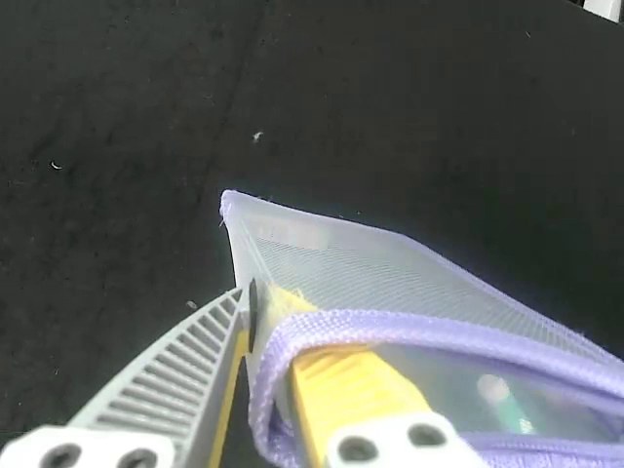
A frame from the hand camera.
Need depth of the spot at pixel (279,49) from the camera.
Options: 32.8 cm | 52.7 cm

32.8 cm

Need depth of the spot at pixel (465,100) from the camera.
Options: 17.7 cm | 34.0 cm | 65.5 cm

34.0 cm

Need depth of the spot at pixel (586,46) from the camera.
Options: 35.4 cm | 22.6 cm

35.4 cm

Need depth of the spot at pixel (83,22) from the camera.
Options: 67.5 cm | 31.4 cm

31.4 cm

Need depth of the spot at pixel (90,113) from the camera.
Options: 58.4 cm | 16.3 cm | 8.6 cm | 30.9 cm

30.9 cm

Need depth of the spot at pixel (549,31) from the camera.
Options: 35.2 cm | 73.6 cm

35.2 cm

